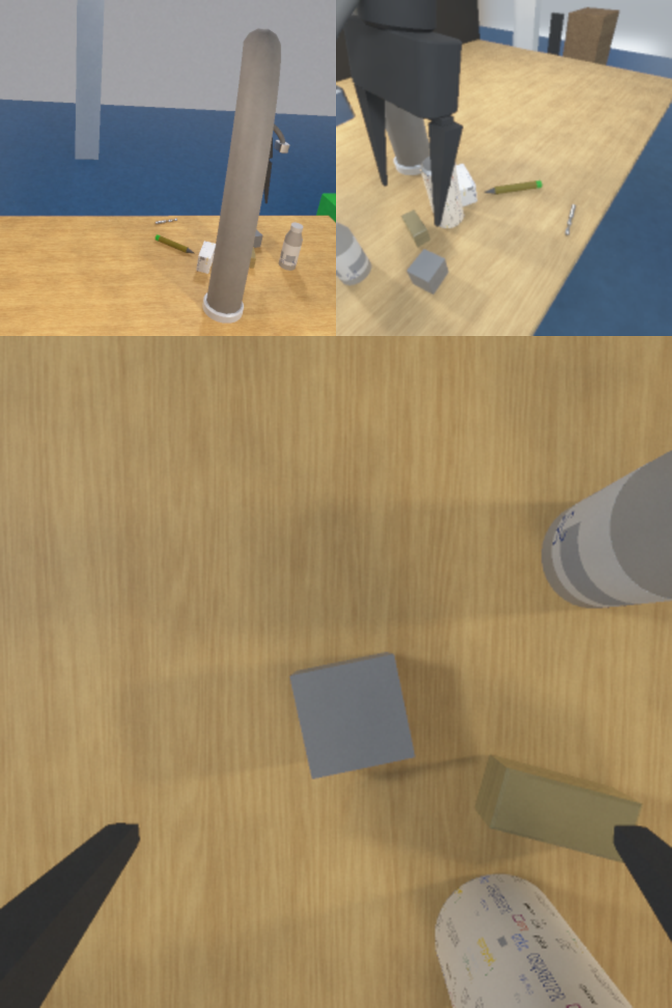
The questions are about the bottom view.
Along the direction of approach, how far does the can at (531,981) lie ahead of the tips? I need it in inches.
2.2 in

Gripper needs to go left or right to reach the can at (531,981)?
Right

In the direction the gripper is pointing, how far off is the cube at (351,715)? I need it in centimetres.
11.8 cm

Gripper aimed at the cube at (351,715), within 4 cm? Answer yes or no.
Yes

